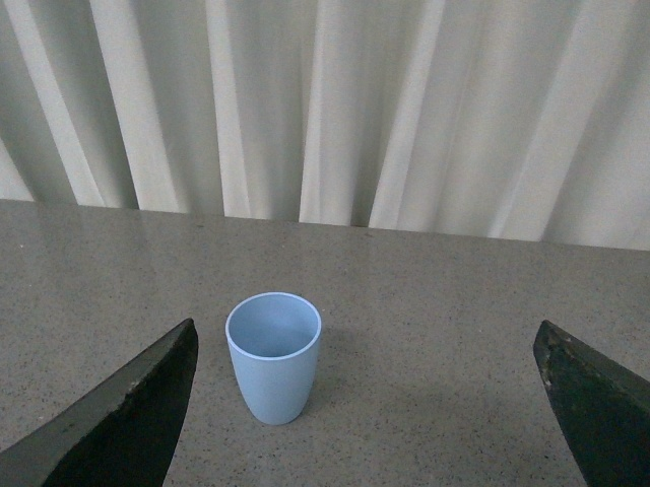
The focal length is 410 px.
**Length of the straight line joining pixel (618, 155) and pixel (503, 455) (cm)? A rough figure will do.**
approximately 46 centimetres

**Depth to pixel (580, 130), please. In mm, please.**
approximately 542 millimetres

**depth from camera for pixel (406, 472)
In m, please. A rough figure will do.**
approximately 0.33 metres

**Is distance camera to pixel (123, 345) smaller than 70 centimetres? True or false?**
true

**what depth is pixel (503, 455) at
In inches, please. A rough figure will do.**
approximately 14 inches

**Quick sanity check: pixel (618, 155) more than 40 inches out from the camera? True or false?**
false

